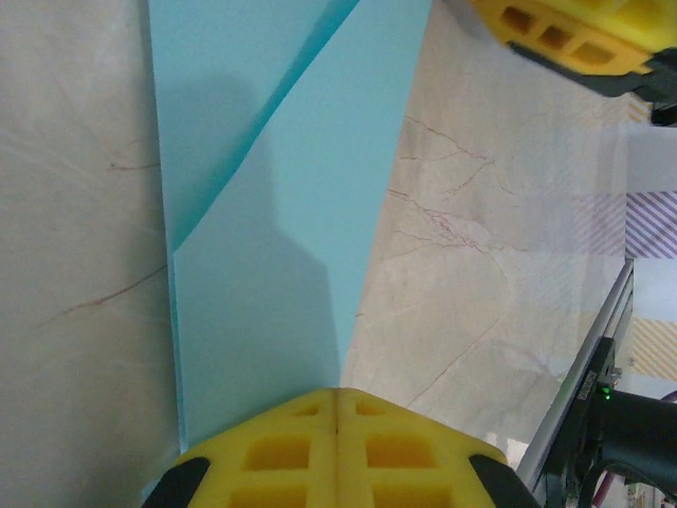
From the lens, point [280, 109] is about 0.08m away.
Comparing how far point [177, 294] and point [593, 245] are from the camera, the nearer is point [177, 294].
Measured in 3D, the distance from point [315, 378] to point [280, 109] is 0.06m.
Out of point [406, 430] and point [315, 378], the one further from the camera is point [315, 378].
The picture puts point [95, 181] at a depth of 0.06m.
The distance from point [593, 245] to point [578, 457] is 0.17m.
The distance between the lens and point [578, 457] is 0.30m.
